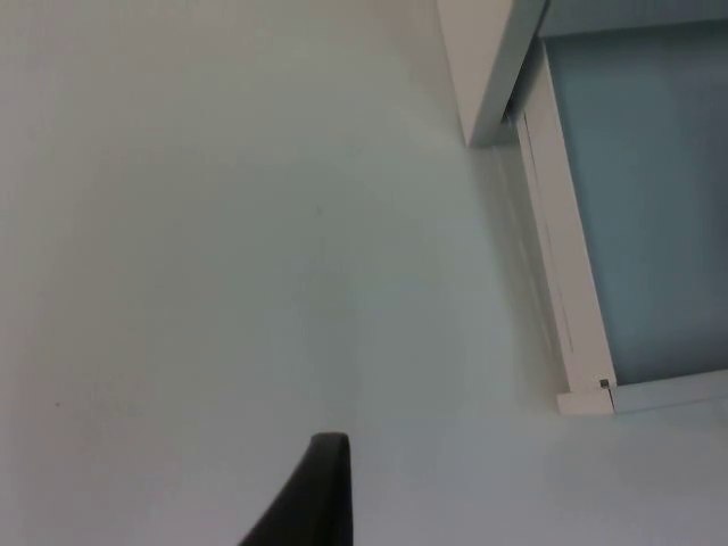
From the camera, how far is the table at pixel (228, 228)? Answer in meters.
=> It's roughly 0.407 m from the lens.
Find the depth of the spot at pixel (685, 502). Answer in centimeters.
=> Roughly 36.0 cm from the viewpoint.
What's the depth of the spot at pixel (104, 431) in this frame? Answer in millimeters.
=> Maybe 367 mm.
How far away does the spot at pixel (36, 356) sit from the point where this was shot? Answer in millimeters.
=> Maybe 379 mm.
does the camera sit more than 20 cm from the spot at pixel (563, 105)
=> yes
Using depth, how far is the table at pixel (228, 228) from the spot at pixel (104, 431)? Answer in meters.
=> Somewhere around 0.130 m.
